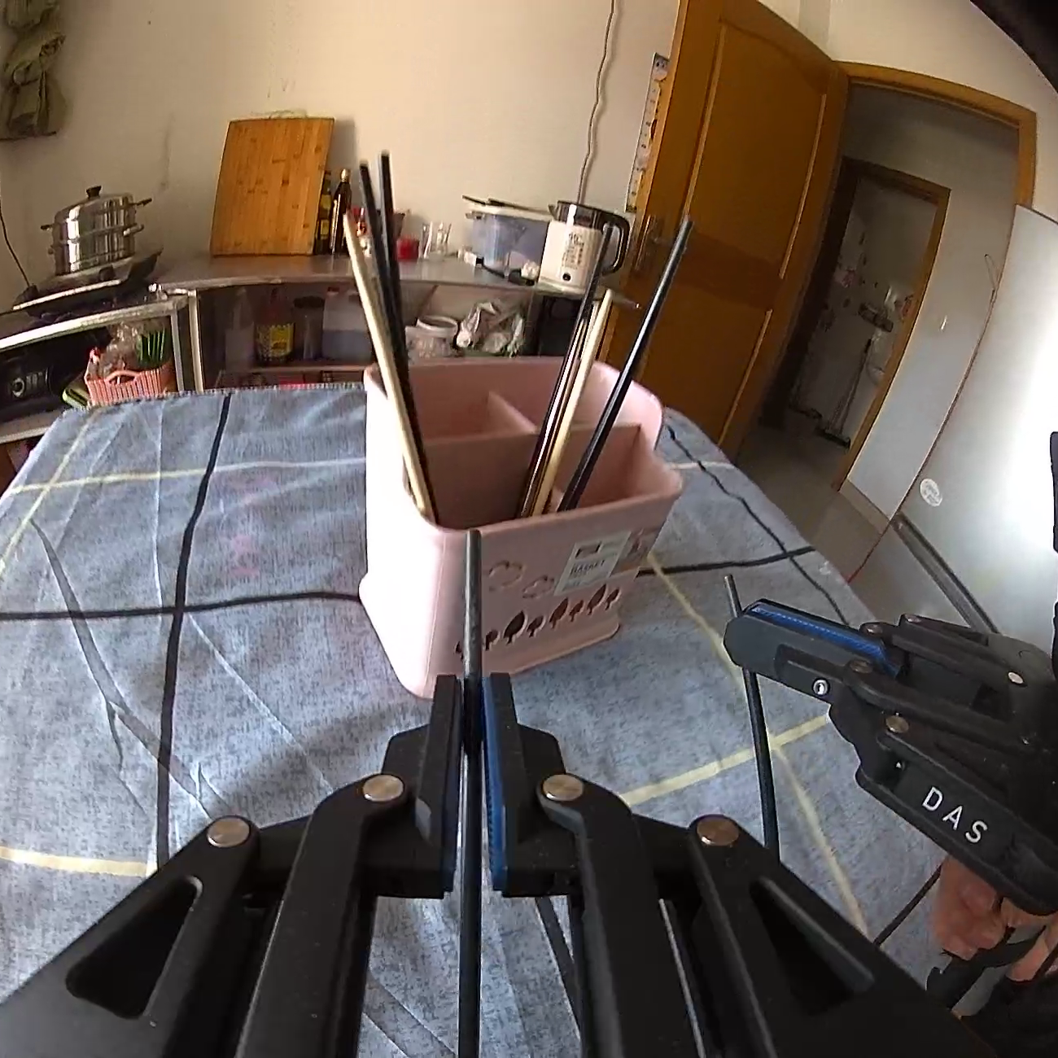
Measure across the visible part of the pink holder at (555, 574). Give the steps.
Physical size ≈ 16.9 cm
Edge pixels: (514, 359), (525, 669)
Apparent size = √((525 - 514)² + (669 - 359)²) = 310 px
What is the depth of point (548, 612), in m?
0.25
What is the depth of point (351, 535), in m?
0.33
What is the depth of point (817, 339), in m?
2.52
